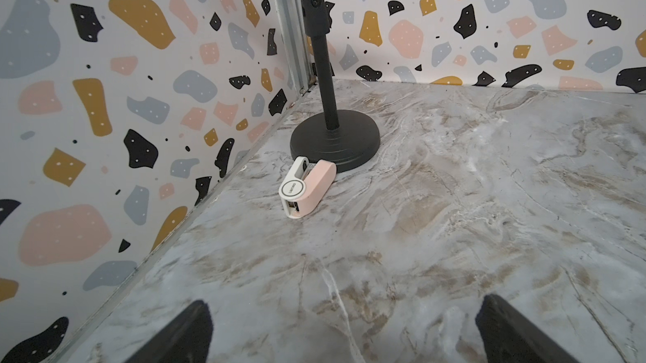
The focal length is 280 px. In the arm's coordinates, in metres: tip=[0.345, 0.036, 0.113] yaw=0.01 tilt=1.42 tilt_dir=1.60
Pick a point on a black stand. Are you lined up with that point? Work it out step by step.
Black stand: pixel (335, 138)
Spot straight below the gripper: below the picture
Error right in the picture ≈ -0.015 m
Error up in the picture ≈ 0.239 m
Picture right, in the arm's axes = (cos(yaw), sin(yaw)) = (cos(0.01), sin(0.01)) = (1.000, 0.010)
Picture up, in the arm's axes = (-sin(yaw), cos(yaw)) = (-0.010, 1.000)
Move = error right · picture right + error up · picture up = -0.015 · (1.000, 0.010) + 0.239 · (-0.010, 1.000) = (-0.017, 0.239) m
New position = tip + move = (0.345, 0.036) + (-0.017, 0.239) = (0.328, 0.275) m
Length of the move = √((-0.017)² + 0.239²) = 0.240 m
Lined up (within 0.02 m)? 0.240 ≥ 0.02, so no
